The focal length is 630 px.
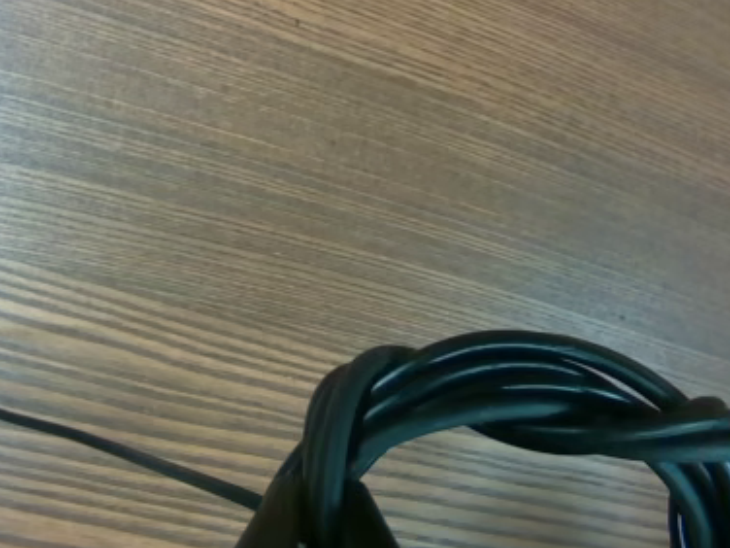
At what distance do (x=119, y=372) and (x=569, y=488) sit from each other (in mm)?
220

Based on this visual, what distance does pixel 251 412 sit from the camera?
264 mm

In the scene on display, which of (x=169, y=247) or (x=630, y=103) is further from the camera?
(x=630, y=103)

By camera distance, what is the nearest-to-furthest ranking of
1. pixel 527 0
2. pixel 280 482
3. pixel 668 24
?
pixel 280 482 → pixel 527 0 → pixel 668 24

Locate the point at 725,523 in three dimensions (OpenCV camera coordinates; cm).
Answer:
(6.8, 4.7, 12.1)

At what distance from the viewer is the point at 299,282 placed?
27.1 centimetres

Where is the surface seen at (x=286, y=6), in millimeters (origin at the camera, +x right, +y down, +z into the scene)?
(-34, -114, 269)

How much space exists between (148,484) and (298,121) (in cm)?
16.4

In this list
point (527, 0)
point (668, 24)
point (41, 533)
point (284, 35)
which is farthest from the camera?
point (668, 24)

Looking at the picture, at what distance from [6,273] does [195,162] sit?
85 mm

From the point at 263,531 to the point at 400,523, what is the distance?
0.749 ft

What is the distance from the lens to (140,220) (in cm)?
25.0

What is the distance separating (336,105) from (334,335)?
0.100 metres

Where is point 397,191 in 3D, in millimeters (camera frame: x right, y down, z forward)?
(14, -37, 284)

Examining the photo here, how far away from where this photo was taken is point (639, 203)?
32.4cm

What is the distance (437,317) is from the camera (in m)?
0.290

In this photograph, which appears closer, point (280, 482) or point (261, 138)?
point (280, 482)

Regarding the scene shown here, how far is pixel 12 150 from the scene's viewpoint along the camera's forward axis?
23.6 cm

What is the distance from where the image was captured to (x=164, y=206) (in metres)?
0.253

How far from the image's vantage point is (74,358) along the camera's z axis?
24.2 centimetres

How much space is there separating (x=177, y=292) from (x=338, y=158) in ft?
0.295

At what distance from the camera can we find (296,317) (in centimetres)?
27.0
